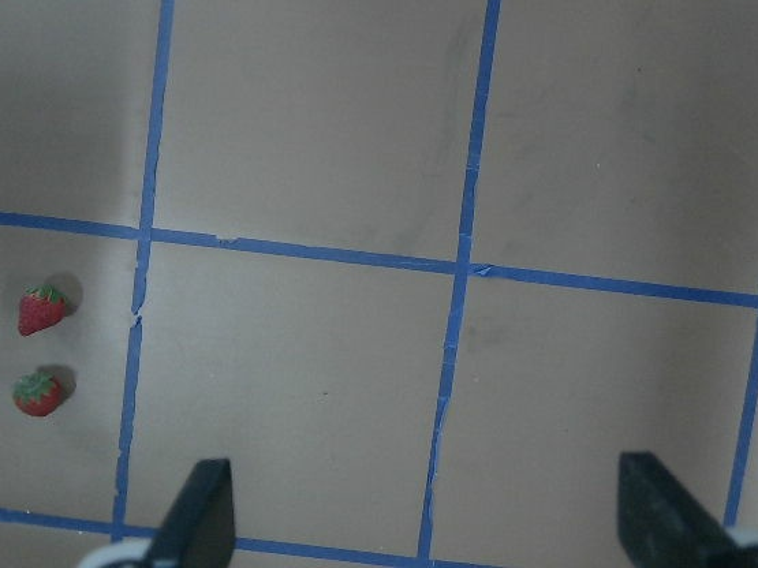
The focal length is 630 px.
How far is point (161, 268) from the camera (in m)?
0.49
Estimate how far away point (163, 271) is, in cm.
48.6
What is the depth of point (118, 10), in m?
0.47
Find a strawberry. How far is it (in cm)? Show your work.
Pixel: (41, 305)
Edges: (31, 288), (46, 326)
Apparent size = sqrt((46 - 31)^2 + (326 - 288)^2) = 41 px
True size ≈ 3.0 cm
Depth = focal length * true size / apparent size = 630 * 3.0 / 41 = 46.1 cm
